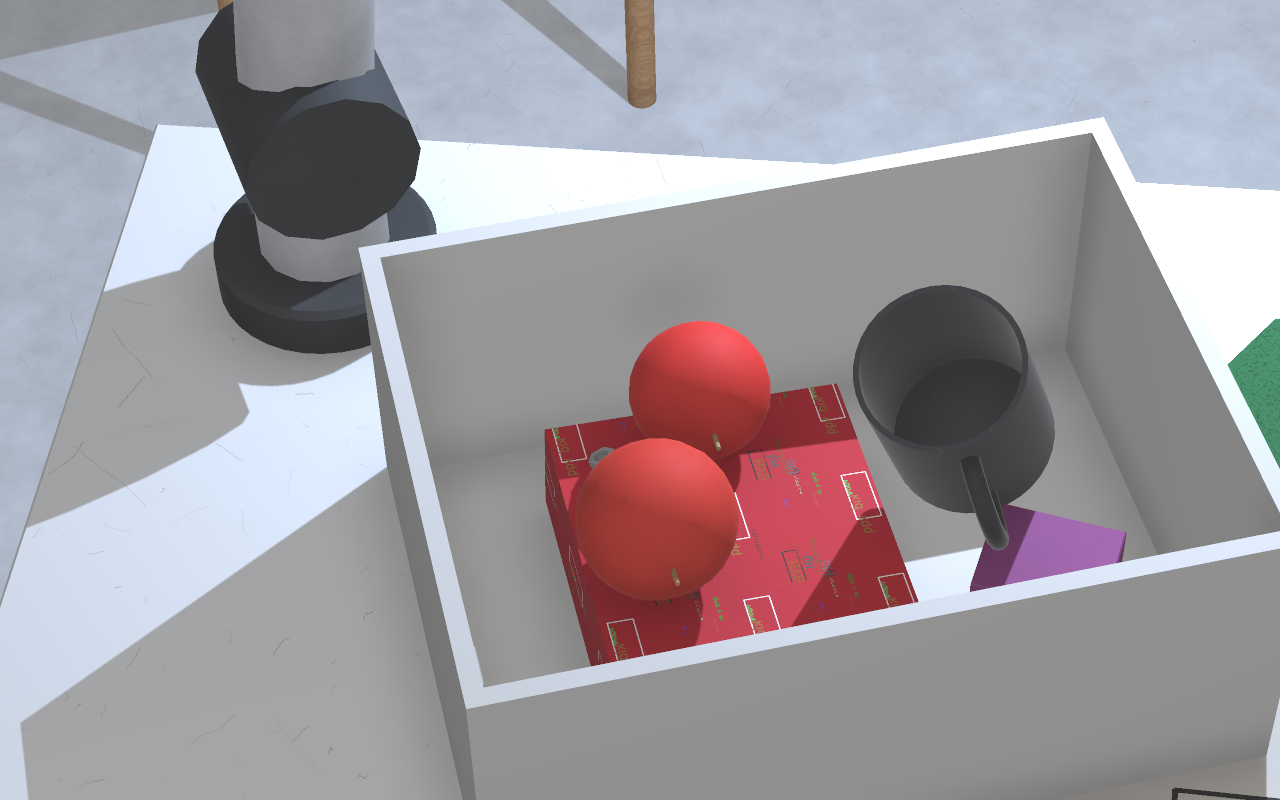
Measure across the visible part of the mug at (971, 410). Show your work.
True size ≈ 8.3 cm
Edge pixels: (890, 458), (1037, 373)
Size in pixels = sqrt((1037 - 890)^2 + (458 - 373)^2) = 170 px
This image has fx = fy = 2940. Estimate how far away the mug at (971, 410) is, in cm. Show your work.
Distance from the camera = focal length * true size / size in pixels = 2940 * 8.3 / 170 = 143.5 cm
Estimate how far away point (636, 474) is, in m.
1.431
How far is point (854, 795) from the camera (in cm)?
142.7
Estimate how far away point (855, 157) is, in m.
2.817
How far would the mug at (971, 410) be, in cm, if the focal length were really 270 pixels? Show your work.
Distance from the camera = focal length * true size / size in pixels = 270 * 8.3 / 170 = 13.2 cm
